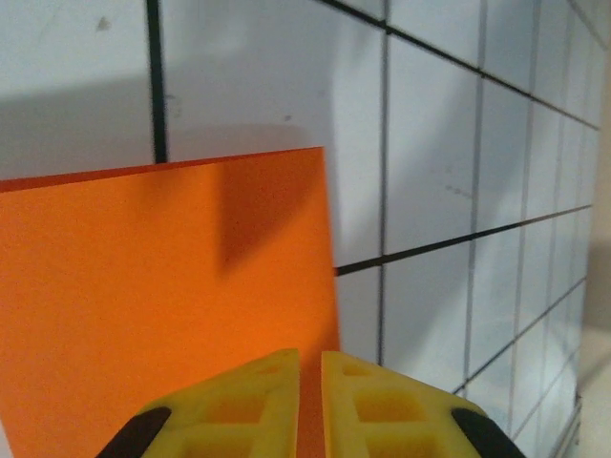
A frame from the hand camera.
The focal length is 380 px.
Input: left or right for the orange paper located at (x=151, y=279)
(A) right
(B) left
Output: B
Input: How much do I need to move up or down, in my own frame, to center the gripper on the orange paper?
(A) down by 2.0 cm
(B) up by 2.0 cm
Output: B
